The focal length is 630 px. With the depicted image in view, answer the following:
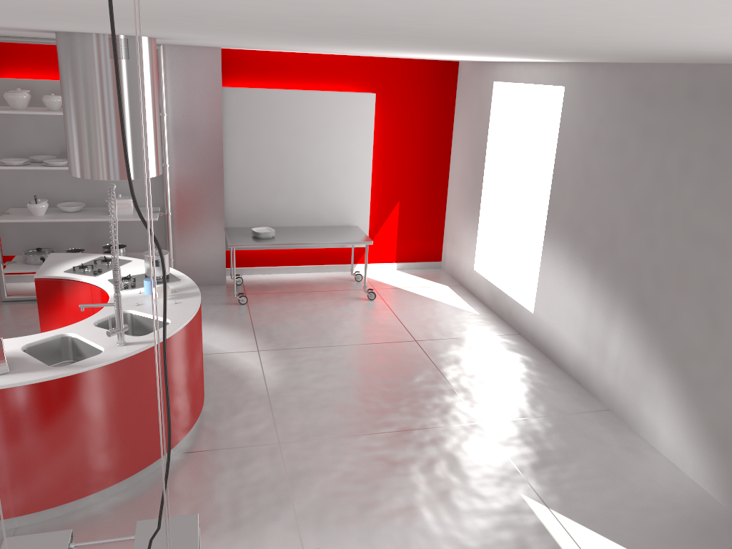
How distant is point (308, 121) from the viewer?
7.07m

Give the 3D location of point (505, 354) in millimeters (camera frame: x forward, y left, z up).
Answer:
(5907, -1302, -743)

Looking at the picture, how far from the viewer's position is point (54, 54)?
6512mm

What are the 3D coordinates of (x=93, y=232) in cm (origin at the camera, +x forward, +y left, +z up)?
(687, 295, 45)

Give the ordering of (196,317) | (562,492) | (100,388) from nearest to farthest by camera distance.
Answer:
(100,388)
(562,492)
(196,317)

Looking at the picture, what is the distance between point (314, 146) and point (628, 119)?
140 inches

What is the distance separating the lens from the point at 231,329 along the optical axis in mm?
6156

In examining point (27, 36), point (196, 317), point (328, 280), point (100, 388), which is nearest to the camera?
point (100, 388)

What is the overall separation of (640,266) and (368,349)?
2.46 metres

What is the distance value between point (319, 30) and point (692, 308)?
3.09 metres

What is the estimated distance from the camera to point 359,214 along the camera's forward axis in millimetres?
7563

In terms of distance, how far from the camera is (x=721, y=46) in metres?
2.15

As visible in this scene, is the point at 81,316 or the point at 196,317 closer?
the point at 196,317

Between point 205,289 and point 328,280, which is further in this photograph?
point 328,280

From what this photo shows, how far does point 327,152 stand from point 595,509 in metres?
4.78

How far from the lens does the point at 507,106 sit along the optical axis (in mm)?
6868

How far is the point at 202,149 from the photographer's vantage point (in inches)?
268

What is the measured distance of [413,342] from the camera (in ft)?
19.9

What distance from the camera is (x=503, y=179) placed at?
7.13 metres

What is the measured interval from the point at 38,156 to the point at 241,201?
2.08m

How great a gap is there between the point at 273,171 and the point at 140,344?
3.80m

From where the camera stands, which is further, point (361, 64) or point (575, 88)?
point (361, 64)

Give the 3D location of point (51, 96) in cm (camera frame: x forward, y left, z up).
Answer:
(598, 296, 168)
